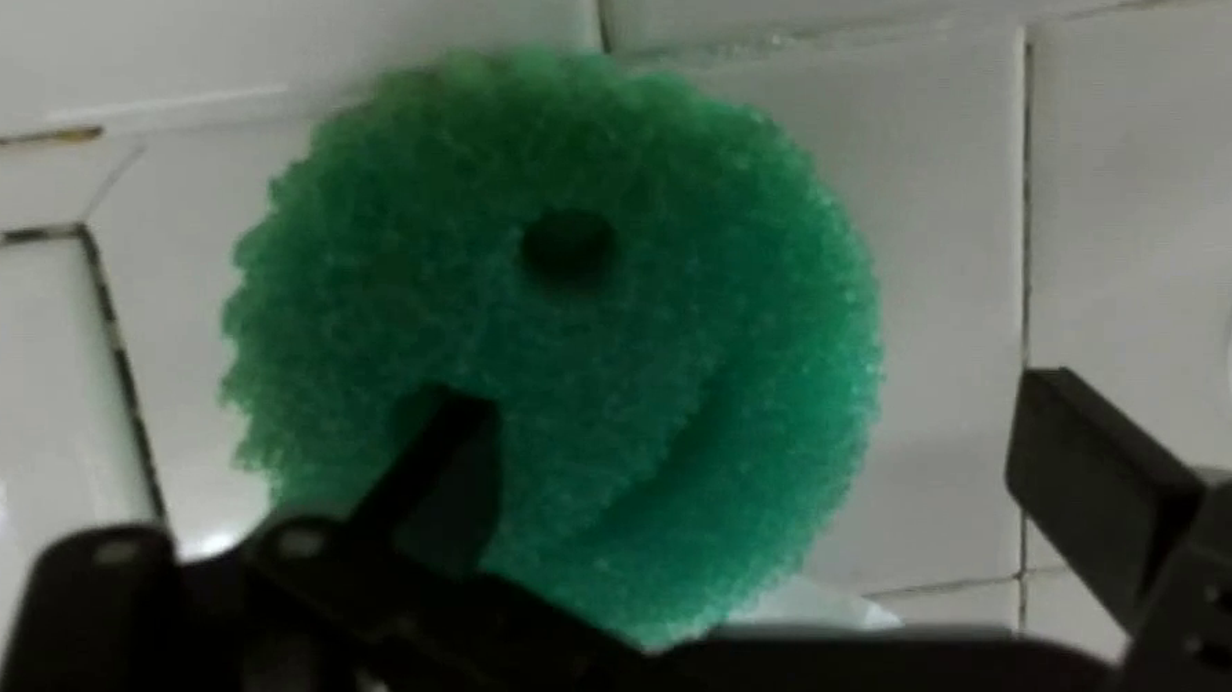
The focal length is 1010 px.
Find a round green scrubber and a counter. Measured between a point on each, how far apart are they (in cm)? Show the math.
Round green scrubber: at (663, 328), depth ~ 14.6 cm
Counter: at (939, 206), depth ~ 18.5 cm
Difference across the image ~ 5.8 cm
Depth difference = 18.5 - 14.6 = 3.9 cm
Total distance = sqrt(difference across the image**2 + depth difference**2) = sqrt(5.8**2 + 3.9**2) = 7.0 cm
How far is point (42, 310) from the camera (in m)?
0.18
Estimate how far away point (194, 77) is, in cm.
17.1
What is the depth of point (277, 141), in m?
0.17
